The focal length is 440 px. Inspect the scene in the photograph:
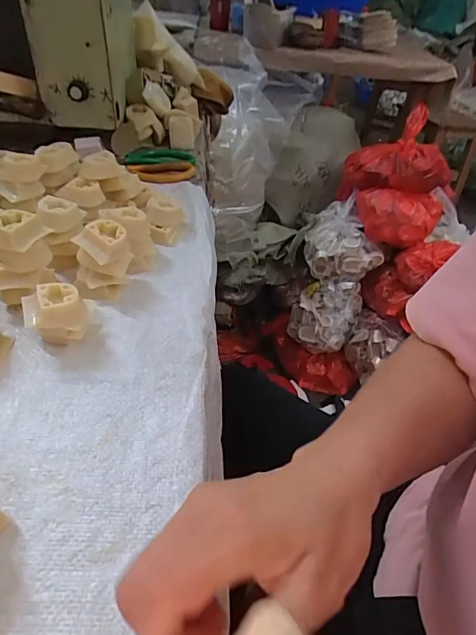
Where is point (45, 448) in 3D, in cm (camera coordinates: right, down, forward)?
(-12.8, 8.7, 29.5)

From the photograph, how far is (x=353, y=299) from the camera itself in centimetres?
125.1

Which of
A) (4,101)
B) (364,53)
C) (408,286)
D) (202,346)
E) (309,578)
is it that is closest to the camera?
(309,578)

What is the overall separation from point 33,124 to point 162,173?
196mm

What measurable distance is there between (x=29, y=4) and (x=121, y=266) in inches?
15.43

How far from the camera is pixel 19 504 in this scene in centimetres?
26.7

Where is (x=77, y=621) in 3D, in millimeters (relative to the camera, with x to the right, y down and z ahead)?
(-81, 153, 223)

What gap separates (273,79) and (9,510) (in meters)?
1.481

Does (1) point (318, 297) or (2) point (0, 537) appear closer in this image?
(2) point (0, 537)

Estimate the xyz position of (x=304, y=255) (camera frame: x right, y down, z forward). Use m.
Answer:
(0.197, -0.182, 1.305)

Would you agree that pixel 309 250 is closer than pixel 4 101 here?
No

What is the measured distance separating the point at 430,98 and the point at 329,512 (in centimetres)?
188.6

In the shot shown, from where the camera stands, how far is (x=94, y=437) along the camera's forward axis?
304 millimetres

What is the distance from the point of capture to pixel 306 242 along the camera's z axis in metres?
1.308

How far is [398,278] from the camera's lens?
3.965 ft

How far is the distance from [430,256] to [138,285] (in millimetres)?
914

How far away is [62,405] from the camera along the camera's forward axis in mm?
323

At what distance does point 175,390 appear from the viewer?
338 mm

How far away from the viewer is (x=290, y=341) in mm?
1331

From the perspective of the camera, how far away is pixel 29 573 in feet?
0.781

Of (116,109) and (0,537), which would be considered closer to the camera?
(0,537)

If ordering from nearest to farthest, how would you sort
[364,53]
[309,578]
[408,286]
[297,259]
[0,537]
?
[309,578]
[0,537]
[408,286]
[297,259]
[364,53]

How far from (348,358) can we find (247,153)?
0.630 m
